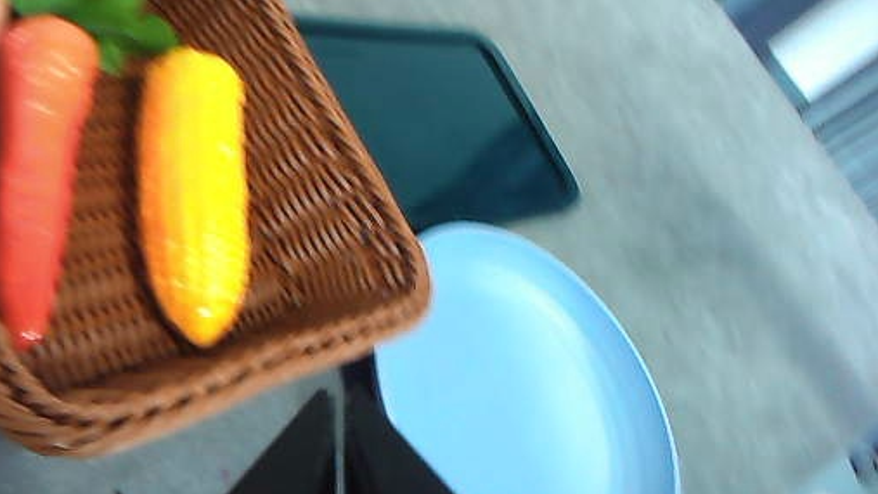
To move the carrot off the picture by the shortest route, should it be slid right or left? left
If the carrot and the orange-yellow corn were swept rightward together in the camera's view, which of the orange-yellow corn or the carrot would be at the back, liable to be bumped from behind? the carrot
